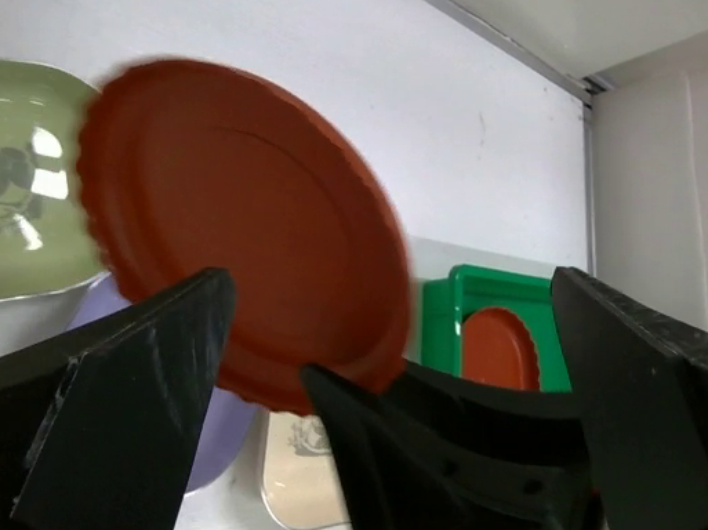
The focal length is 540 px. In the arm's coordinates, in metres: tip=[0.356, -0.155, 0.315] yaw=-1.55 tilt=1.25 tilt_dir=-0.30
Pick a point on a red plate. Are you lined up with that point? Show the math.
Red plate: at (209, 169)
Going straight down, the gripper lands at: (95, 317)
Error right in the picture ≈ -0.012 m (measured in the arm's xy plane; from this camera angle, the point appears right of the landing spot)
Error up in the picture ≈ 0.053 m
Picture right, in the arm's axes = (cos(yaw), sin(yaw)) = (cos(-1.55), sin(-1.55)) = (0.021, -1.000)
Picture up, in the arm's axes = (-sin(yaw), cos(yaw)) = (1.000, 0.021)
Move = error right × picture right + error up × picture up = -0.012 × (0.021, -1.000) + 0.053 × (1.000, 0.021) = (0.053, 0.013) m
Goal = tip + move = (0.356, -0.155) + (0.053, 0.013) = (0.409, -0.142) m
Length of the move = √(0.053² + 0.013²) = 0.055 m
Lined up (within 0.02 m)? 0.055 ≥ 0.02, so no
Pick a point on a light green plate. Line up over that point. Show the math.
Light green plate: at (28, 244)
Going straight down, the gripper lands at: (95, 317)
Error right in the picture ≈ -0.044 m
Error up in the picture ≈ 0.044 m
Picture right, in the arm's axes = (cos(yaw), sin(yaw)) = (cos(-1.55), sin(-1.55)) = (0.021, -1.000)
Picture up, in the arm's axes = (-sin(yaw), cos(yaw)) = (1.000, 0.021)
Move = error right × picture right + error up × picture up = -0.044 × (0.021, -1.000) + 0.044 × (1.000, 0.021) = (0.043, 0.045) m
Goal = tip + move = (0.356, -0.155) + (0.043, 0.045) = (0.399, -0.110) m
Length of the move = √(0.043² + 0.045²) = 0.062 m
Lined up before moving (within 0.02 m)? 0.062 ≥ 0.02, so no
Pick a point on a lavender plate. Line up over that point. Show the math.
Lavender plate: at (228, 418)
Going straight down, the gripper lands at: (95, 317)
Error right in the picture ≈ 0.094 m
Error up in the picture ≈ -0.072 m
Picture right, in the arm's axes = (cos(yaw), sin(yaw)) = (cos(-1.55), sin(-1.55)) = (0.021, -1.000)
Picture up, in the arm's axes = (-sin(yaw), cos(yaw)) = (1.000, 0.021)
Move = error right × picture right + error up × picture up = 0.094 × (0.021, -1.000) + (-0.072) × (1.000, 0.021) = (-0.070, -0.096) m
Goal = tip + move = (0.356, -0.155) + (-0.070, -0.096) = (0.286, -0.251) m
Length of the move = √((-0.070)² + (-0.096)²) = 0.119 m
Lined up before moving (within 0.02 m)? 0.119 ≥ 0.02, so no
